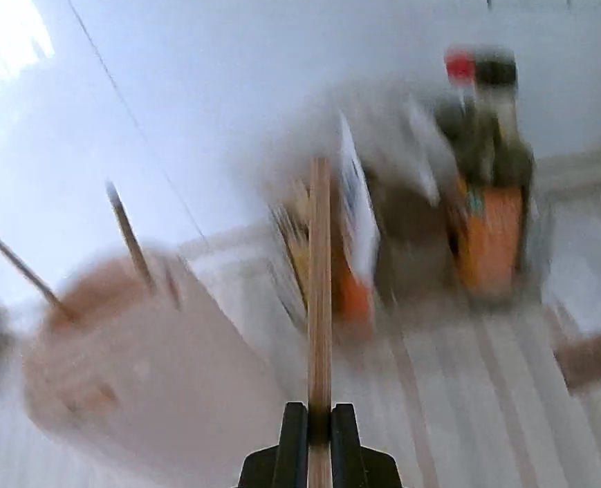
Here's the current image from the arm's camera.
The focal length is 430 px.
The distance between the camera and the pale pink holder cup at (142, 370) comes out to 21 cm.
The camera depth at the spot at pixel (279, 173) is 39 cm.
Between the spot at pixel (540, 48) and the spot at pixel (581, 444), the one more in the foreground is the spot at pixel (581, 444).
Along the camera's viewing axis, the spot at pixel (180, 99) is 38 cm out.
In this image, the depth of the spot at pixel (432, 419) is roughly 33 cm.
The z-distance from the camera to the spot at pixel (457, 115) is 34 cm.
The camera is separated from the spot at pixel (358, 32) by 34 cm.
